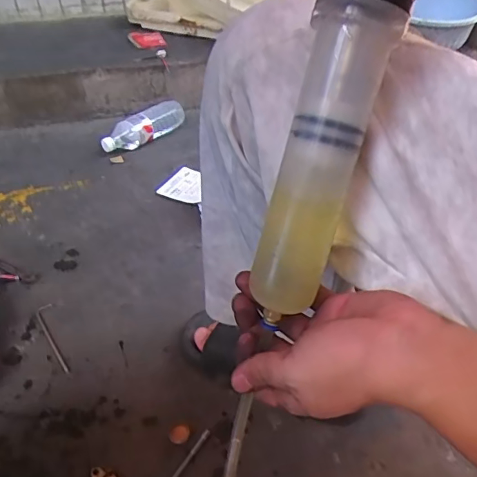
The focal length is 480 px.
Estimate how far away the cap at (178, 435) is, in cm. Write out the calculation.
Endpoints: (169, 434), (190, 434)
Physical size ≈ 2.8 cm
Apparent size = 190 − 169 = 21 px
Distance from the camera = focal length × physical size / apparent size = 480 × 2.8 / 21 = 64.0 cm
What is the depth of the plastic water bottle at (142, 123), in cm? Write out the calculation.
Endpoints: (101, 147), (183, 108)
Physical size ≈ 22.1 cm
Apparent size = √((183 − 101)² + (147 − 108)²) = 91 px
Distance from the camera = focal length × physical size / apparent size = 480 × 22.1 / 91 = 116.6 cm
